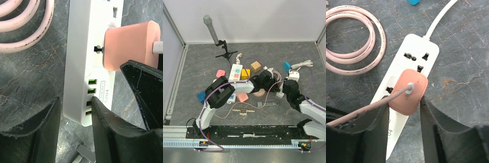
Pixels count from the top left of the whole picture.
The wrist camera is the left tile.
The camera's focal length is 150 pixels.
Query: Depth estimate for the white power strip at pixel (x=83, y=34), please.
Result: 132 mm or so.
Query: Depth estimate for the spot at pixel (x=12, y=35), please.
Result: 116 mm or so.
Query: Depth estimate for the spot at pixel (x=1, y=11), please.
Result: 99 mm or so.
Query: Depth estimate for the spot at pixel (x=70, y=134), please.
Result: 178 mm or so.
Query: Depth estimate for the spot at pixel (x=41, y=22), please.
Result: 130 mm or so.
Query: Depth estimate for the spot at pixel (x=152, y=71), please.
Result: 110 mm or so.
